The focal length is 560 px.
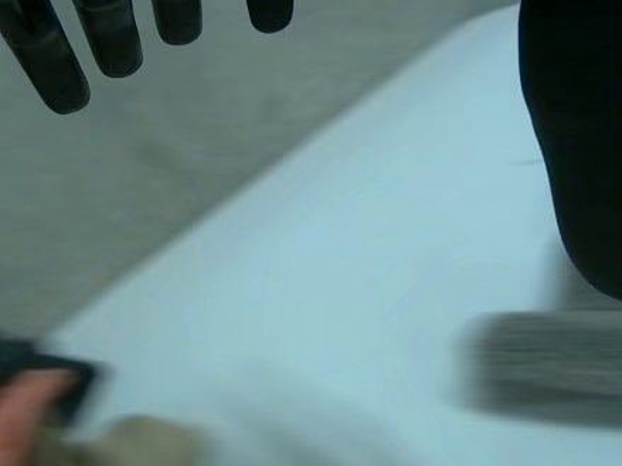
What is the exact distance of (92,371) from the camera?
1.450 feet

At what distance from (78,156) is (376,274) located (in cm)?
41.4

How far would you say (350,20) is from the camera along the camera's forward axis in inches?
33.16

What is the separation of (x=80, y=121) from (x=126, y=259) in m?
0.17

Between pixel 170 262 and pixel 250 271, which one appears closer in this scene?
pixel 250 271

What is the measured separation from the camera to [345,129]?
76.0cm

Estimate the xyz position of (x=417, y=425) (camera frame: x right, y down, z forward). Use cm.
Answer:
(5.0, 9.0, 26.2)

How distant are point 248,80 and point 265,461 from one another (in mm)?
572

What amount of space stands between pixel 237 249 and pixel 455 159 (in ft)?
0.75

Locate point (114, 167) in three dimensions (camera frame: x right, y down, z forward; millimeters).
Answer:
(-237, -78, 658)

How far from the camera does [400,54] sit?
0.90 m

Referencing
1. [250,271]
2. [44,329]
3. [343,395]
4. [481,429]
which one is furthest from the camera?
[44,329]

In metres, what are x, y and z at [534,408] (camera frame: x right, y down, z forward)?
(0.095, 0.075, 0.240)

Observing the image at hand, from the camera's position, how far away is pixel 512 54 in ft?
2.22

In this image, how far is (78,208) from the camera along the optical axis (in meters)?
0.64

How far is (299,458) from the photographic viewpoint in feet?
0.91

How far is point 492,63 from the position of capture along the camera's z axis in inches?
26.92

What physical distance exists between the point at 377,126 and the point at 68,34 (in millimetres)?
376

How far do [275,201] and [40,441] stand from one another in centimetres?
40.9

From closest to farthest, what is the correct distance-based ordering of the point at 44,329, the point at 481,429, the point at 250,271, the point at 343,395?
the point at 481,429
the point at 343,395
the point at 250,271
the point at 44,329

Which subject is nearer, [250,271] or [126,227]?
[250,271]

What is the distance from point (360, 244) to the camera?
0.44 meters

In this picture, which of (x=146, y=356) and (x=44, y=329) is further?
(x=44, y=329)
